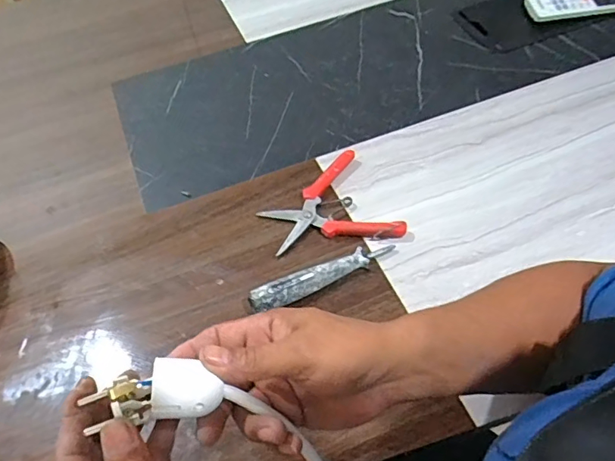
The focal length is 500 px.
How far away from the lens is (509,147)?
2.149 feet

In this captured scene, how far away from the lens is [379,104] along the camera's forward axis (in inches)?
28.54

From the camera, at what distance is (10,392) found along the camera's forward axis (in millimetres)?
496

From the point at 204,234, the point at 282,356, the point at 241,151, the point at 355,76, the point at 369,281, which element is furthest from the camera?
the point at 355,76

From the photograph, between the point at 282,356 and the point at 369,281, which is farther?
the point at 369,281

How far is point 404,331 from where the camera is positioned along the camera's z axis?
12.99 inches

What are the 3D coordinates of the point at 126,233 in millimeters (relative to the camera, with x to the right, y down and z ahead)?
(-223, 4, 619)

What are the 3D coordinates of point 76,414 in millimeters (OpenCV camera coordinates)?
(-134, 107, 283)

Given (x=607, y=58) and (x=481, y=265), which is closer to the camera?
(x=481, y=265)

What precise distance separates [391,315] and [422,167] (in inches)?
8.64

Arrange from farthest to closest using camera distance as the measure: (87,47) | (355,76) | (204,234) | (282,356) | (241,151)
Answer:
(87,47) → (355,76) → (241,151) → (204,234) → (282,356)

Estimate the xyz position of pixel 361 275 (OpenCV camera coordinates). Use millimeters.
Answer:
(59, 50, 551)

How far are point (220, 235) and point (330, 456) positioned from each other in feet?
0.934

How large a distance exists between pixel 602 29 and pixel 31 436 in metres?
0.920

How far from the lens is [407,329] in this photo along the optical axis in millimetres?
332

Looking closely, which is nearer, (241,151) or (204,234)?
(204,234)

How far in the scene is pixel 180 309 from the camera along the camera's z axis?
544 mm

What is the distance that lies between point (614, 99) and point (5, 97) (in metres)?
0.918

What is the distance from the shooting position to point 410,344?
32.4cm

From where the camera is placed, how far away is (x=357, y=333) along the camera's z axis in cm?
31.2

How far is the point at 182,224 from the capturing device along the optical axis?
62.0 centimetres

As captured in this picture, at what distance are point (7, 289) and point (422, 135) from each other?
1.806 feet

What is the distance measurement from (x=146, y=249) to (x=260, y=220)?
0.461 feet
